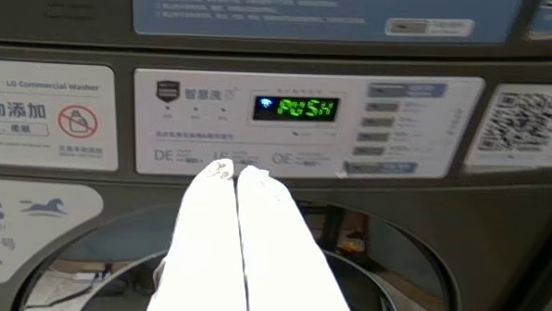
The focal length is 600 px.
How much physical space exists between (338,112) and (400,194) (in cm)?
12.3

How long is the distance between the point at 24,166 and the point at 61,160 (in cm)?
3.6

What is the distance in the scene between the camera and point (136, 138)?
0.52 meters

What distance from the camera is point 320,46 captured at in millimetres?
487

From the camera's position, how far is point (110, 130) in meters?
0.51

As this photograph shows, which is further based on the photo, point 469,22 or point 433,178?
point 433,178

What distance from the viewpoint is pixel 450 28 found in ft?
1.62

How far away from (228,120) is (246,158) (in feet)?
0.14

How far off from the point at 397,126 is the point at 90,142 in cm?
26.6

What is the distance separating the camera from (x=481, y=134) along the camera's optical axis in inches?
22.54

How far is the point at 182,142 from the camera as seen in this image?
52.6cm

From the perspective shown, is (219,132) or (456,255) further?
(456,255)

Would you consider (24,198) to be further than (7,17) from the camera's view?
Yes

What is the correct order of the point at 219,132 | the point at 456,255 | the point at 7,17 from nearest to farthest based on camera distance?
the point at 7,17
the point at 219,132
the point at 456,255

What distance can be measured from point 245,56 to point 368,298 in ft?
1.17

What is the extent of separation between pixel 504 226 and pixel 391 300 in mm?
146

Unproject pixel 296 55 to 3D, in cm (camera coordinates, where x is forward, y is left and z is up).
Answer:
(49.3, -1.3, 7.7)

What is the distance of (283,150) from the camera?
54.6cm

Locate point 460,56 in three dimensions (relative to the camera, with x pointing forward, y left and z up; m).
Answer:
(0.514, -0.141, 0.076)

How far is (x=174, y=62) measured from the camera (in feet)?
1.57

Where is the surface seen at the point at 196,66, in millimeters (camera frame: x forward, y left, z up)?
(484, 64, 70)

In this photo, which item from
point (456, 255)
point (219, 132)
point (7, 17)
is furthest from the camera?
point (456, 255)

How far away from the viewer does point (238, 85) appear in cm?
49.9
